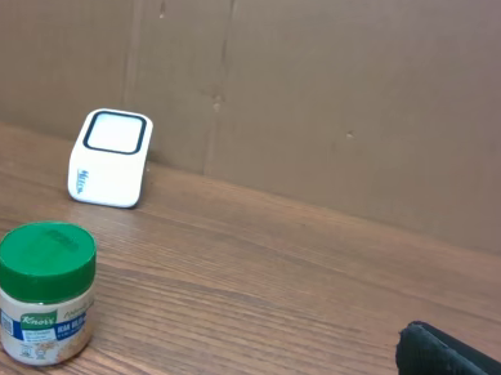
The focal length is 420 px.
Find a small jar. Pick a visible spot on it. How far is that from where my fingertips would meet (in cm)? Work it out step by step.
Where the fingertips would meet: pixel (197, 341), depth ≈ 9.5 cm
Small jar: pixel (45, 264), depth ≈ 26.6 cm
Forward = object depth − fingertip depth = 26.6 − 9.5 = 17.1 cm
Right of the fingertips ≈ -9.7 cm
Down from the fingertips ≈ 1.4 cm
Straight-line distance = √(forward² + right² + down²) = √(17.1² + (-9.7)² + 1.4²) = 19.7 cm
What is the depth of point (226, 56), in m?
0.589
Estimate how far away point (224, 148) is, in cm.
64.0
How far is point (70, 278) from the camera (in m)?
0.265
